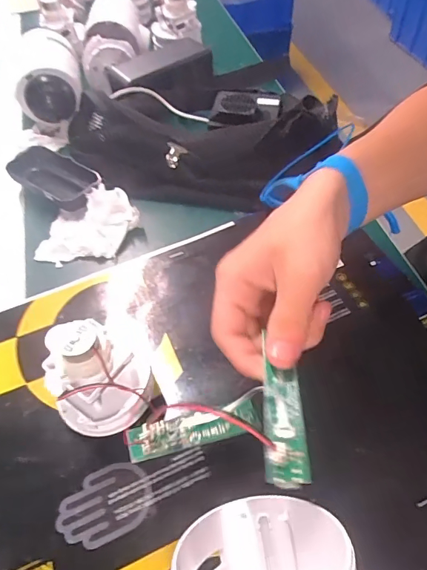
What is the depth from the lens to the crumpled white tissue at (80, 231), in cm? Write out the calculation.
Edges: (117, 187), (59, 267)
Real span parallel to the image plane ≈ 9.4 cm
Span in the image = √((117 − 59)² + (267 − 187)²) = 99 px
Focal length ≈ 410 px
Depth = focal length × real span / span in the image = 410 × 9.4 / 99 = 38.9 cm
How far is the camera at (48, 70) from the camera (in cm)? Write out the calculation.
Edges: (45, 28), (45, 124)
Real span parallel to the image plane ≈ 11.4 cm
Span in the image = 124 − 28 = 96 px
Depth = focal length × real span / span in the image = 410 × 11.4 / 96 = 48.7 cm
